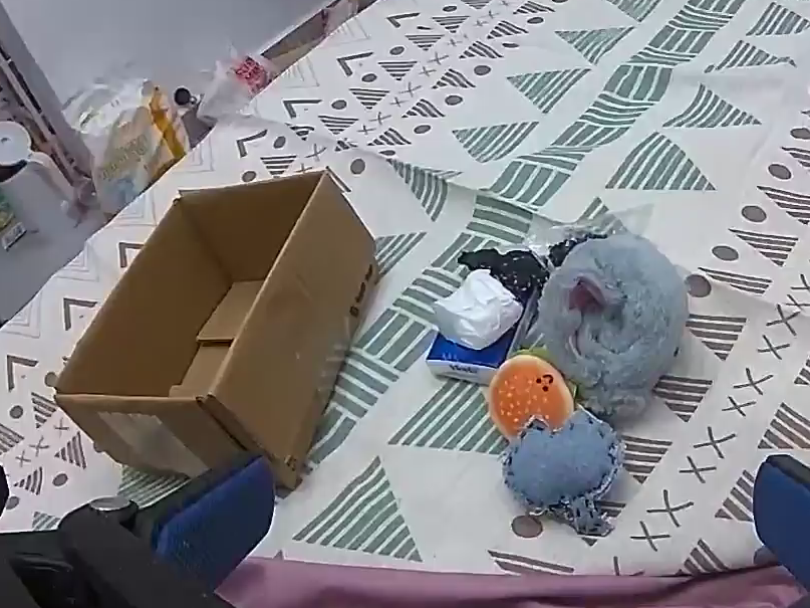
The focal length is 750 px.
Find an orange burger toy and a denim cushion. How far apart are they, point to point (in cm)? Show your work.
Orange burger toy: at (532, 395), depth ≈ 40.6 cm
Denim cushion: at (562, 465), depth ≈ 37.7 cm
Offset across the image ≈ 3.6 cm
Depth offset = 40.6 - 37.7 = 2.9 cm
Distance = √(offset across the image² + depth offset²) = √(3.6² + 2.9²) = 4.6 cm
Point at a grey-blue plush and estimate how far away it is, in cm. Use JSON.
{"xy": [615, 325], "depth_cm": 39.9}
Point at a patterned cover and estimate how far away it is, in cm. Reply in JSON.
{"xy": [691, 88], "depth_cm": 60.9}
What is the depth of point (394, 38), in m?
0.798
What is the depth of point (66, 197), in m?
1.501
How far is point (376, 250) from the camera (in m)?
0.578
